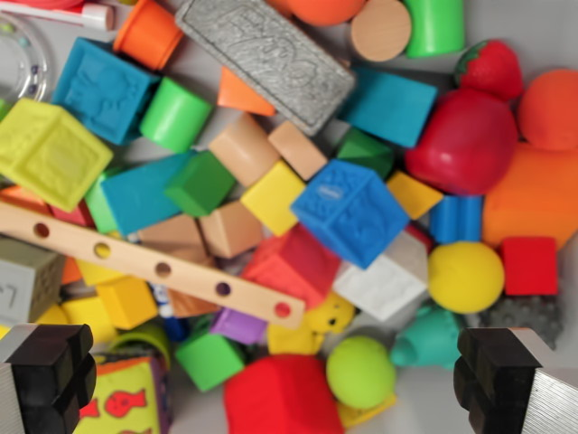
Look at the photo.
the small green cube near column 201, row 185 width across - 1.9 in
